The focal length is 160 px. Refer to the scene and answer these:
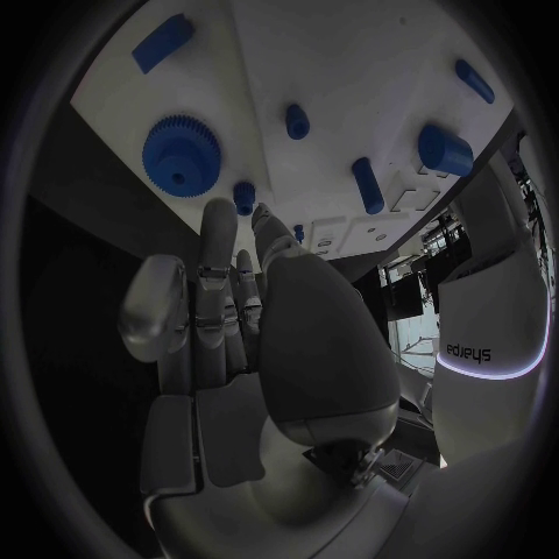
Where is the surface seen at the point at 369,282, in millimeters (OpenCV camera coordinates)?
(947, 40, 1423)

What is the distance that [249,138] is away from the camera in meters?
0.099

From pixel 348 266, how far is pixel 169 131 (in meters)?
0.481

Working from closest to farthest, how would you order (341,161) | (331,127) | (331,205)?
(331,127) < (341,161) < (331,205)

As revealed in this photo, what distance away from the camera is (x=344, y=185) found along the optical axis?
136 millimetres

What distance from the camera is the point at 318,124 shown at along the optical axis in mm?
83

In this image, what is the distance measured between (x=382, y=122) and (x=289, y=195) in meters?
0.099

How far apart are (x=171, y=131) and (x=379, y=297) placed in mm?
1704

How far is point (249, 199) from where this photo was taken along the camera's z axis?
0.139 m

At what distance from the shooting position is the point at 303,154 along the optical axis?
0.105 metres

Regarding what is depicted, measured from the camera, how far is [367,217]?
0.212m

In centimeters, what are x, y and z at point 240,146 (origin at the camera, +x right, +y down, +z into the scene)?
(-2.8, -8.2, 10.4)

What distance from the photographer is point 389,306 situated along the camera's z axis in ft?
4.462

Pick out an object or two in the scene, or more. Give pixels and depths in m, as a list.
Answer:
- gear (182,153): 0.080 m

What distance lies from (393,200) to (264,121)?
16.9cm

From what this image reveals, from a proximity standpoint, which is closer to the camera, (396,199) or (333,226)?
(396,199)

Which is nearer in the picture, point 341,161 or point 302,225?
point 341,161

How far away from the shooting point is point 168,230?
0.593 feet
